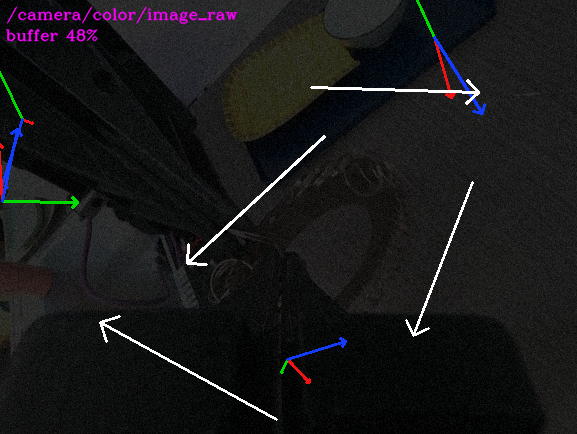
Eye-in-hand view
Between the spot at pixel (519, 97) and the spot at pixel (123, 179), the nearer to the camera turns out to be the spot at pixel (123, 179).
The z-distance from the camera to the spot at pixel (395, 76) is 45.2 cm.
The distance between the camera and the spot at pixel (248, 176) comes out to 53.4 cm.
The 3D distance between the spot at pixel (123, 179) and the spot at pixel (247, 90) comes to 47.6 cm.
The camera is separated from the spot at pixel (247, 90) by 56.9 cm.
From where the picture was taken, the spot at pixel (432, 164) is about 39.4 cm away.
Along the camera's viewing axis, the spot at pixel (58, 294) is 70.9 cm out.
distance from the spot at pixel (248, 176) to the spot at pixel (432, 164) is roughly 26.1 cm
